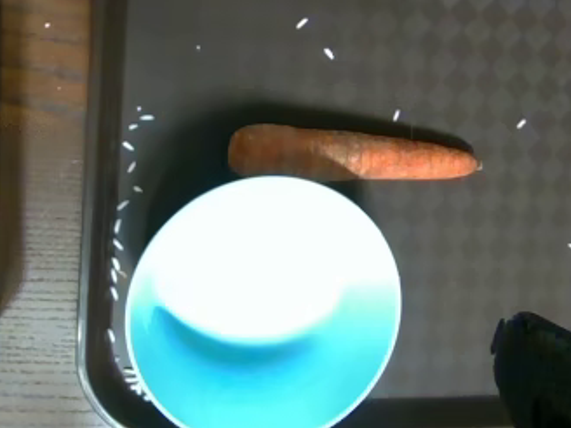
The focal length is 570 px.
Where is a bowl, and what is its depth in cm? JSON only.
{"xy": [265, 300], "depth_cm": 28.3}
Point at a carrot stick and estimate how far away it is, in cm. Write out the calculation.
Location: (274, 148)
Edge pixels: (352, 177), (356, 132)
Size in the image = √((356 - 352)² + (177 - 132)²) = 45 px
True size ≈ 2.3 cm
Distance from the camera = focal length × true size / size in the image = 570 × 2.3 / 45 = 29.1 cm
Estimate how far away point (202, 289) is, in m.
0.277
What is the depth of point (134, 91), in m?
0.267
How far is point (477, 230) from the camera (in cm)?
30.2
